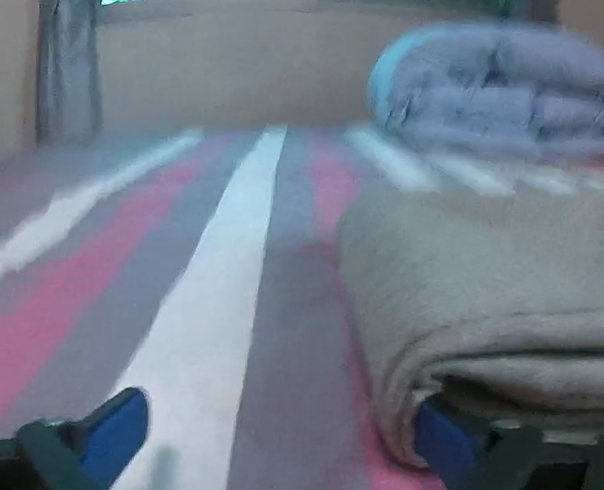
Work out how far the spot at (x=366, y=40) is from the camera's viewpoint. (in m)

Around 1.645 meters.

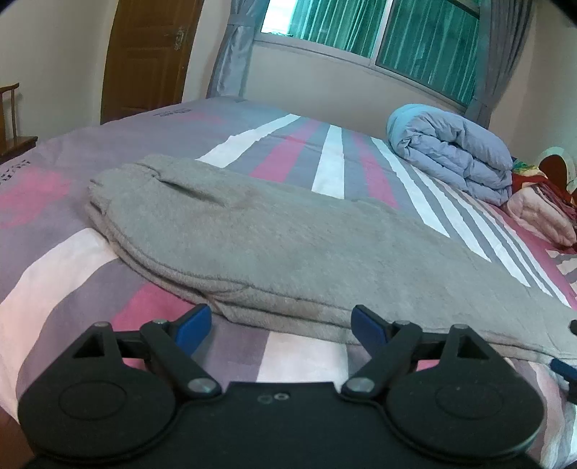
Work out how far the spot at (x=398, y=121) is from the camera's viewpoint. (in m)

Around 0.888 meters.

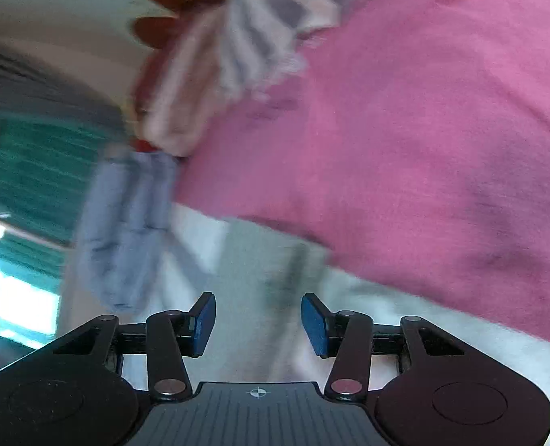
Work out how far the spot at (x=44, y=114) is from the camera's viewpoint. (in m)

Around 1.226 meters.

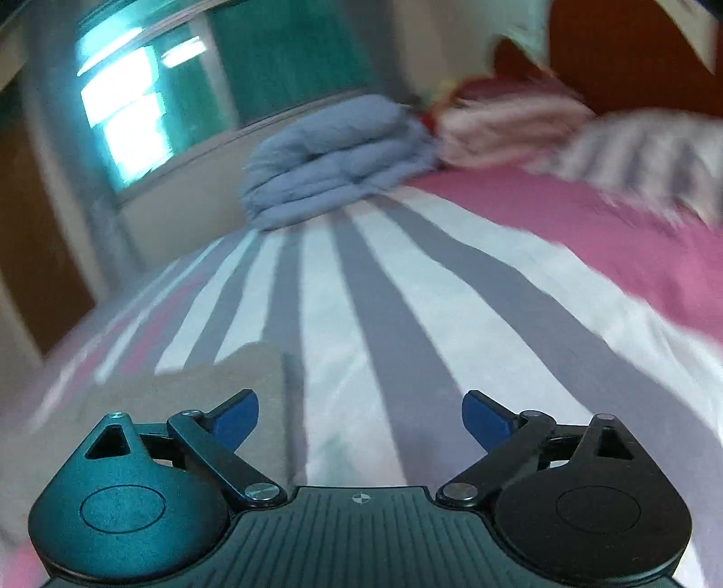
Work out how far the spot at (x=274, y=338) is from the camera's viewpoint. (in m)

Around 0.301 meters.

